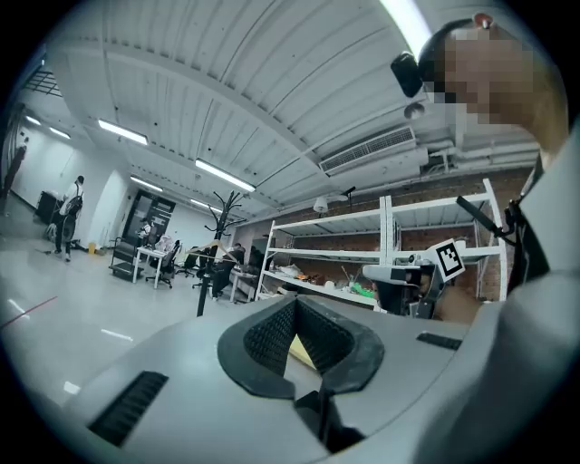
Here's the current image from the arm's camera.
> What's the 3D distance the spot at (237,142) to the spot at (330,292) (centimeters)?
256.0 cm
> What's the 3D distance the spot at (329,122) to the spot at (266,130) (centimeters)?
78.1 cm
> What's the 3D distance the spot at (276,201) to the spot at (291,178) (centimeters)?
129.9 cm
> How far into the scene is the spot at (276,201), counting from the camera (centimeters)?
389.1 cm
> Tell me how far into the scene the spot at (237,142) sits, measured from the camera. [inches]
76.9 in
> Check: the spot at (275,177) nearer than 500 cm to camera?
yes
